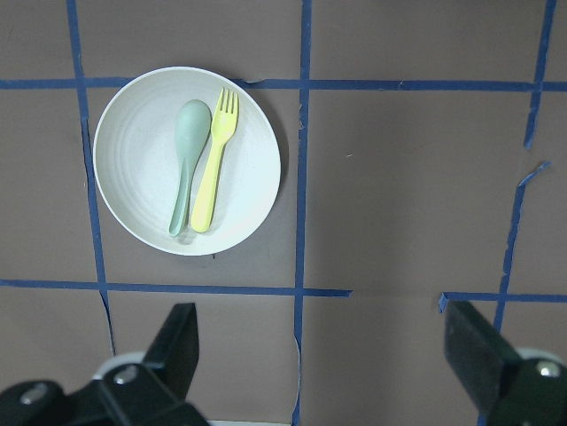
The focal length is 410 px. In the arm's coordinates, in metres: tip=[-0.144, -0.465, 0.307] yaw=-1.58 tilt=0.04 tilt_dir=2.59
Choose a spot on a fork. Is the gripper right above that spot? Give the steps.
Fork: pixel (213, 164)
Where the gripper would land: (312, 179)
Offset right in the picture ≈ -0.108 m
Offset up in the picture ≈ 0.019 m
Picture right, in the arm's axes = (cos(yaw), sin(yaw)) = (cos(-1.58), sin(-1.58)) = (-0.009, -1.000)
Picture up, in the arm's axes = (-sin(yaw), cos(yaw)) = (1.000, -0.009)
Move = offset right × picture right + offset up × picture up = -0.108 × (-0.009, -1.000) + 0.019 × (1.000, -0.009) = (0.020, 0.108) m
New position = tip + move = (-0.144, -0.465) + (0.020, 0.108) = (-0.124, -0.357) m
Length of the move = √(0.020² + 0.108²) = 0.110 m
Lined up (within 0.02 m)? 0.110 ≥ 0.02, so no
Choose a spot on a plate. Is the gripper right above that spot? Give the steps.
Plate: pixel (133, 168)
Where the gripper would land: (312, 179)
Offset right in the picture ≈ -0.201 m
Offset up in the picture ≈ 0.016 m
Picture right, in the arm's axes = (cos(yaw), sin(yaw)) = (cos(-1.58), sin(-1.58)) = (-0.009, -1.000)
Picture up, in the arm's axes = (-sin(yaw), cos(yaw)) = (1.000, -0.009)
Move = offset right × picture right + offset up × picture up = -0.201 × (-0.009, -1.000) + 0.016 × (1.000, -0.009) = (0.018, 0.201) m
New position = tip + move = (-0.144, -0.465) + (0.018, 0.201) = (-0.126, -0.264) m
Length of the move = √(0.018² + 0.201²) = 0.202 m
Lined up (within 0.02 m)? 0.202 ≥ 0.02, so no
